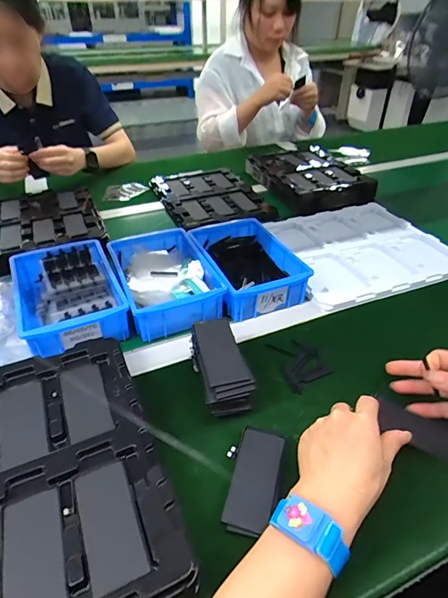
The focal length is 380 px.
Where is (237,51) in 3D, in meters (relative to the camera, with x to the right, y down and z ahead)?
(0.050, -0.904, 1.378)

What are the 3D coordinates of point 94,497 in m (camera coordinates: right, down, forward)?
(-0.112, 0.171, 0.324)

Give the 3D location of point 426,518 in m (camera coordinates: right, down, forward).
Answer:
(0.188, 0.203, 0.349)

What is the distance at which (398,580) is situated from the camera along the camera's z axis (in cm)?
30.9

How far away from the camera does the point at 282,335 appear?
1.748 feet

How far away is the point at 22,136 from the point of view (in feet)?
3.629

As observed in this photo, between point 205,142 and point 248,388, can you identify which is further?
point 205,142

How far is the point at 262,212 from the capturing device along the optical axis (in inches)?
32.91

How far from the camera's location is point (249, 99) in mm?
1269

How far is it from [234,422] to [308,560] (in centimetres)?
17.1

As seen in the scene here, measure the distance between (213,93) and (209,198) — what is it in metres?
0.638

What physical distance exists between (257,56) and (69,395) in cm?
147.5

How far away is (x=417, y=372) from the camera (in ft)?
1.471

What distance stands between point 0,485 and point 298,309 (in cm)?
42.7

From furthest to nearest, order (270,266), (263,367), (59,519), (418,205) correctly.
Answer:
(418,205)
(270,266)
(263,367)
(59,519)

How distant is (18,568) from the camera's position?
11.08 inches

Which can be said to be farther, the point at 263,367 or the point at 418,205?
the point at 418,205

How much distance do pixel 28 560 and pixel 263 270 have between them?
0.484m

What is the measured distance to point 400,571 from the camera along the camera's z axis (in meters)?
0.314

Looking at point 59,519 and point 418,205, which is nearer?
point 59,519

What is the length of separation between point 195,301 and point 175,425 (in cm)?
16.3

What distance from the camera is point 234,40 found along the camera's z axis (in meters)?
1.396

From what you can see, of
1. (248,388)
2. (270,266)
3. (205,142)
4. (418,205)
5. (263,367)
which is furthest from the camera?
(205,142)
